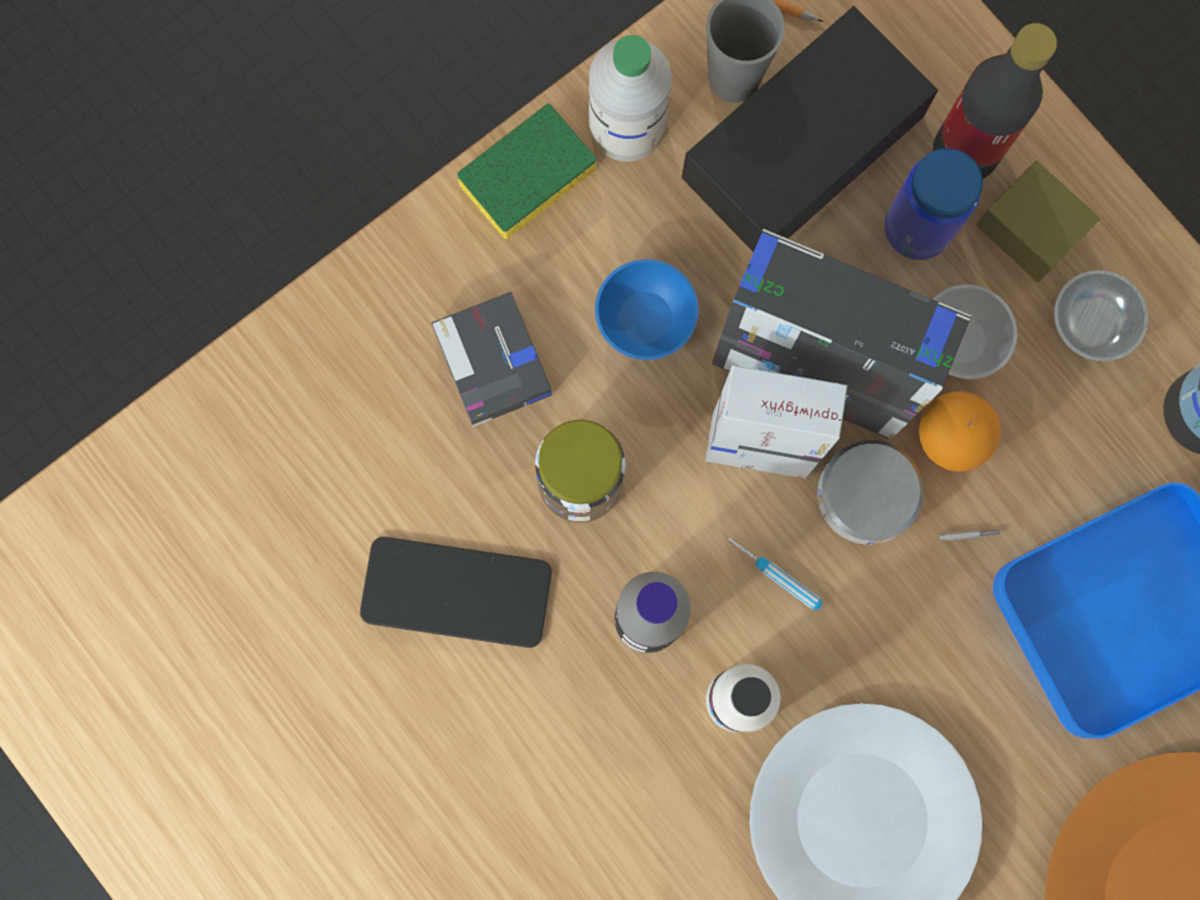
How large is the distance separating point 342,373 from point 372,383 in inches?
1.08

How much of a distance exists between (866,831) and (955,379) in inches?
15.34

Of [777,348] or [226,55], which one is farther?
[226,55]

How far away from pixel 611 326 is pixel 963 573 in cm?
36.4

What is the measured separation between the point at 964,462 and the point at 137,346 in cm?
126.9

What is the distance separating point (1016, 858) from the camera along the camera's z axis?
1.37 m

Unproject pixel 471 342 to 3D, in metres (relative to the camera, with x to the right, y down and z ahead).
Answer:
(-0.108, -0.091, 1.405)

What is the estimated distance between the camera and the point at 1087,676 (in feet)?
4.56

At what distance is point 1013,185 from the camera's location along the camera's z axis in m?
1.42

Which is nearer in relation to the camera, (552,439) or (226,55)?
(552,439)

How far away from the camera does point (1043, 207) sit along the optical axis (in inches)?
55.70

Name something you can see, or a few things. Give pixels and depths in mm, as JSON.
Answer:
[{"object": "box", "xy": [808, 131], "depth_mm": 1404}, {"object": "bowl", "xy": [646, 309], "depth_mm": 1438}]

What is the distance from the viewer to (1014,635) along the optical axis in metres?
1.40

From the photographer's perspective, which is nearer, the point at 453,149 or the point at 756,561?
the point at 756,561

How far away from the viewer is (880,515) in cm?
137.8

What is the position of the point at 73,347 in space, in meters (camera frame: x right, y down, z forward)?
(-0.706, -0.137, 2.233)

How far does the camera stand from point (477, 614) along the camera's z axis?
1388 millimetres

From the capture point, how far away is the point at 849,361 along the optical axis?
1.25 m
